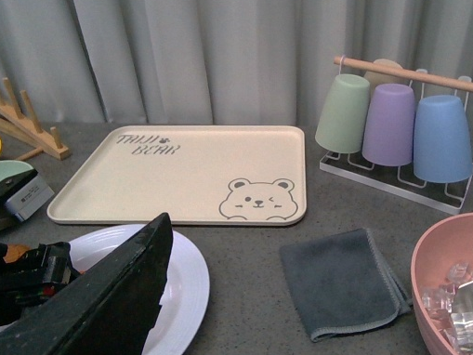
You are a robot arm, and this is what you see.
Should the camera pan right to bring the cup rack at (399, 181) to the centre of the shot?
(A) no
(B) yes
(B) yes
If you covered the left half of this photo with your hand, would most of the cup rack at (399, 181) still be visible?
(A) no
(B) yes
(B) yes
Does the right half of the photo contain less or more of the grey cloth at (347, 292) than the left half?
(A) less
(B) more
(B) more
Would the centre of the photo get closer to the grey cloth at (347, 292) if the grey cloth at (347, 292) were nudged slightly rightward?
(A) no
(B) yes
(A) no
